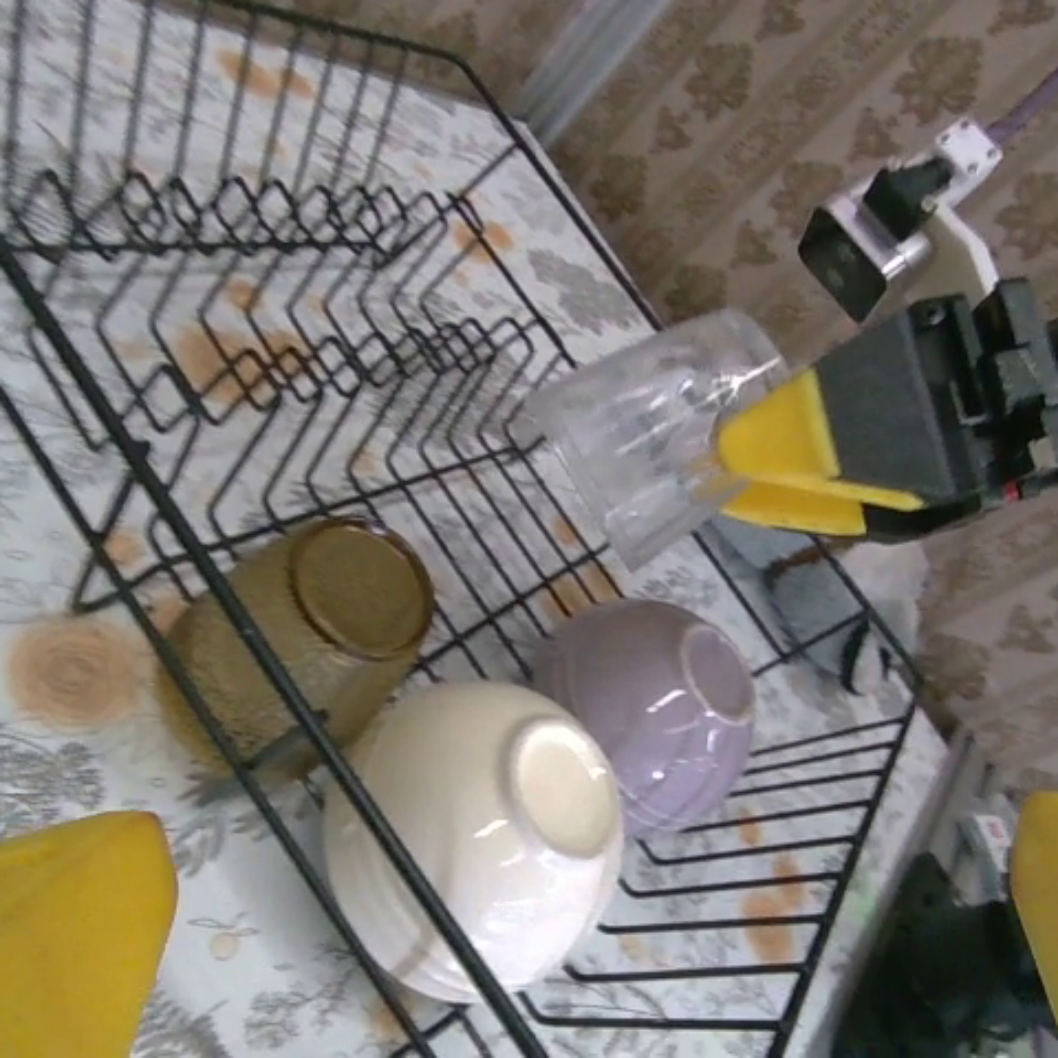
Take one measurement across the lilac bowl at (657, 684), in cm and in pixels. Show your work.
Actual size ≈ 10.3 cm
Edges: (596, 606), (721, 801)
Apparent size = √((721 - 596)² + (801 - 606)²) = 232 px
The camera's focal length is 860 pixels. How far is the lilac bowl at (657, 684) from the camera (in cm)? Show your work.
Depth = focal length × actual size / apparent size = 860 × 10.3 / 232 = 38.2 cm
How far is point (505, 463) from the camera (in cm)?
52.1
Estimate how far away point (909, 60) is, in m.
0.698
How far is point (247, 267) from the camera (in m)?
0.459
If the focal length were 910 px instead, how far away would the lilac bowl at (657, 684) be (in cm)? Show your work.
Depth = focal length × actual size / apparent size = 910 × 10.3 / 232 = 40.4 cm
